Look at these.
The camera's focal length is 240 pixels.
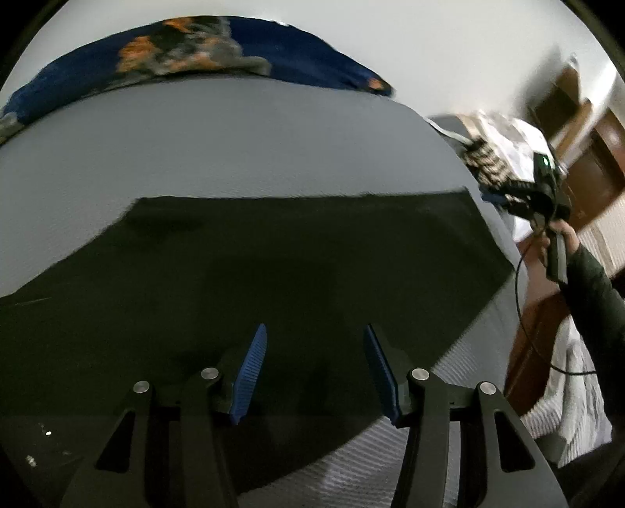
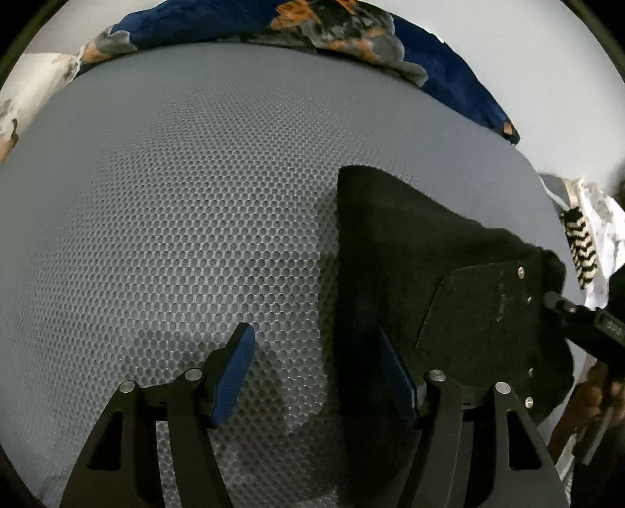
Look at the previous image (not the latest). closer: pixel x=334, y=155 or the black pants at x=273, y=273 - the black pants at x=273, y=273
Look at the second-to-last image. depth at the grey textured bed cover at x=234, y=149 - 9.7 inches
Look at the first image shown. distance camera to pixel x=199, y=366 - 5.6 inches
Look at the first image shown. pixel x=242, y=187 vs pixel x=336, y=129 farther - pixel x=336, y=129
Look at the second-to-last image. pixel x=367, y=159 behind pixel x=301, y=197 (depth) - 3.3 inches
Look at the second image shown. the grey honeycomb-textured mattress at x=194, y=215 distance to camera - 5.7 inches
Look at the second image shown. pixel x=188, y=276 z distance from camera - 5.1 inches
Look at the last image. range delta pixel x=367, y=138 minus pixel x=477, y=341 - 3.3 inches
